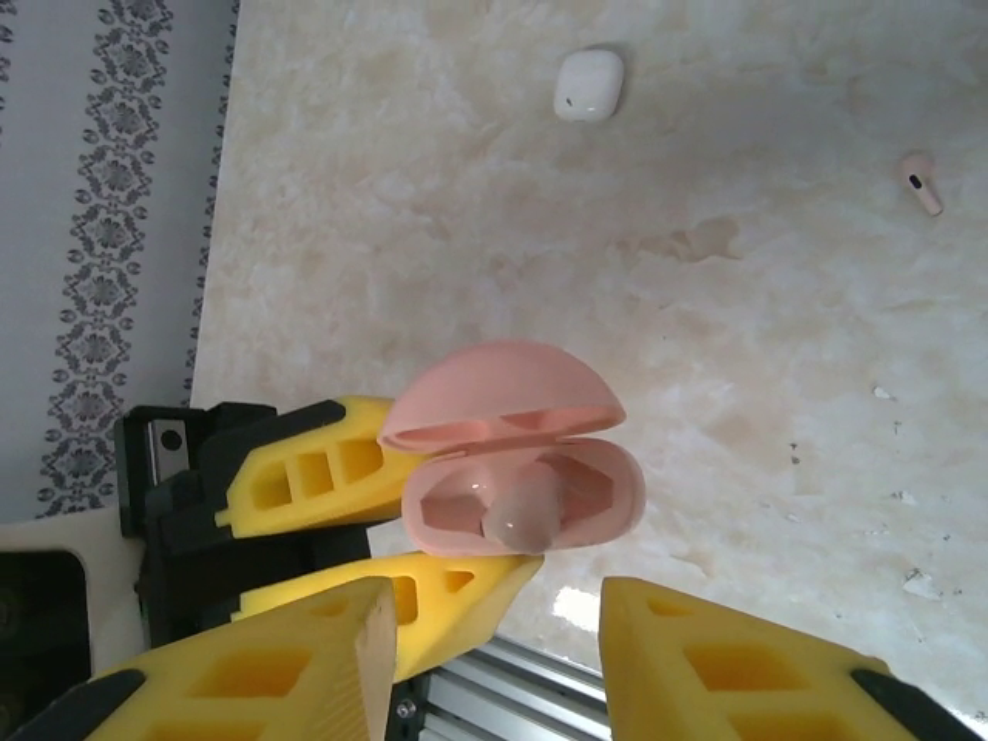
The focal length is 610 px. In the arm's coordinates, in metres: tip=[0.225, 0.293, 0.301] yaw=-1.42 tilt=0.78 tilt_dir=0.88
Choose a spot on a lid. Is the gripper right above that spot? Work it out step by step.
Lid: pixel (496, 392)
Going straight down, the gripper lands at: (782, 480)
Offset right in the picture ≈ -0.007 m
Offset up in the picture ≈ 0.033 m
Picture right, in the arm's axes = (cos(yaw), sin(yaw)) = (cos(-1.42), sin(-1.42)) = (0.150, -0.989)
Picture up, in the arm's axes = (-sin(yaw), cos(yaw)) = (0.989, 0.150)
Move = offset right · picture right + offset up · picture up = -0.007 · (0.150, -0.989) + 0.033 · (0.989, 0.150) = (0.032, 0.012) m
Target = tip + move = (0.225, 0.293) + (0.032, 0.012) = (0.257, 0.305) m
Length of the move = √(0.032² + 0.012²) = 0.034 m
Lined up (within 0.02 m)? 0.034 ≥ 0.02, so no
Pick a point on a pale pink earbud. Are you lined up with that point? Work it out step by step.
Pale pink earbud: pixel (917, 165)
Going straight down, the gripper lands at: (782, 480)
Offset right in the picture ≈ 0.072 m
Offset up in the picture ≈ 0.160 m
Picture right, in the arm's axes = (cos(yaw), sin(yaw)) = (cos(-1.42), sin(-1.42)) = (0.150, -0.989)
Picture up, in the arm's axes = (-sin(yaw), cos(yaw)) = (0.989, 0.150)
Move = offset right · picture right + offset up · picture up = 0.072 · (0.150, -0.989) + 0.160 · (0.989, 0.150) = (0.169, -0.047) m
Target = tip + move = (0.225, 0.293) + (0.169, -0.047) = (0.394, 0.246) m
Length of the move = √(0.169² + (-0.047)²) = 0.175 m
Lined up (within 0.02 m)? 0.175 ≥ 0.02, so no
